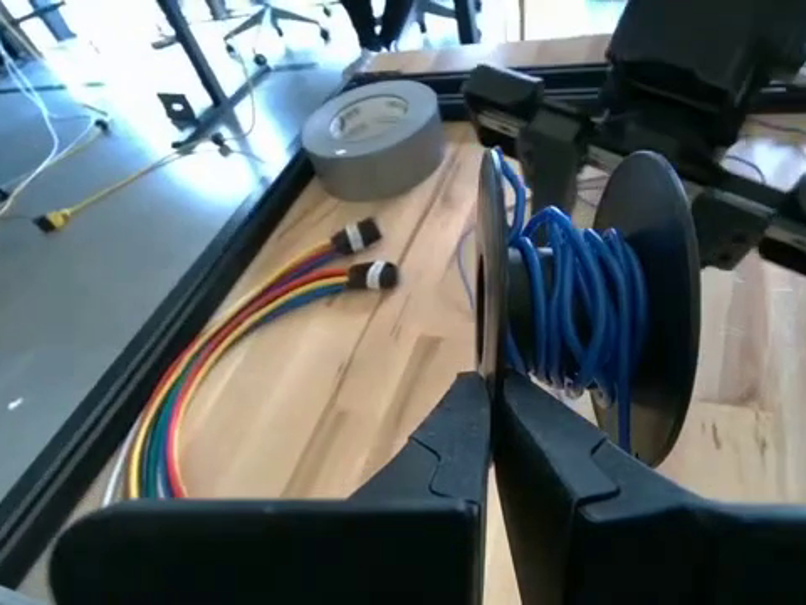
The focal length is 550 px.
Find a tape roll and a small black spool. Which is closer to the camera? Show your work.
Tape roll: at (373, 133), depth ≈ 52.4 cm
Small black spool: at (645, 200), depth ≈ 12.4 cm
Depths: 12.4 < 52.4
Closer: small black spool
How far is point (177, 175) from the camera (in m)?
2.459
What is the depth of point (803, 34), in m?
0.176
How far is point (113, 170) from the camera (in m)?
2.642
